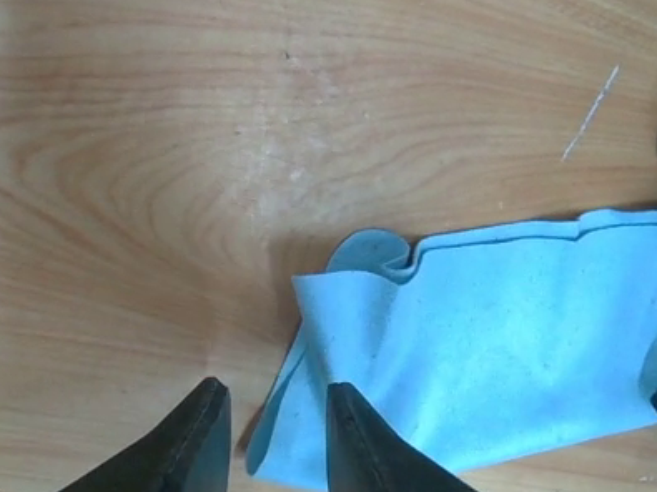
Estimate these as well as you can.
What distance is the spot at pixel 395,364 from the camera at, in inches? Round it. 7 inches.
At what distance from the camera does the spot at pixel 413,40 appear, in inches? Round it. 6 inches.
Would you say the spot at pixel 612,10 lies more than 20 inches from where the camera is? No.
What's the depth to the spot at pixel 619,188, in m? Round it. 0.18 metres.
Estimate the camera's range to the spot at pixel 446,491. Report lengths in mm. 87 millimetres.
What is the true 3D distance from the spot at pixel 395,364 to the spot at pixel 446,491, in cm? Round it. 8 centimetres.
